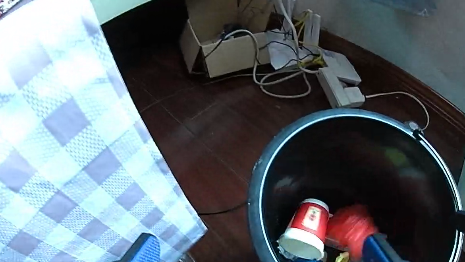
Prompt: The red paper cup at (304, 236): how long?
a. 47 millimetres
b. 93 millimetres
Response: b.

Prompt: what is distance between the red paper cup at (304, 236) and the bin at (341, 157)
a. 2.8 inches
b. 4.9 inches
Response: b.

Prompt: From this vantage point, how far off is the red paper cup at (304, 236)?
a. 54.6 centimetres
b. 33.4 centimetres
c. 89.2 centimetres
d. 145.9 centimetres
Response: b.

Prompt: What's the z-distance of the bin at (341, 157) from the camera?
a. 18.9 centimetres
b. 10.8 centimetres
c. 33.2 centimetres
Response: c.

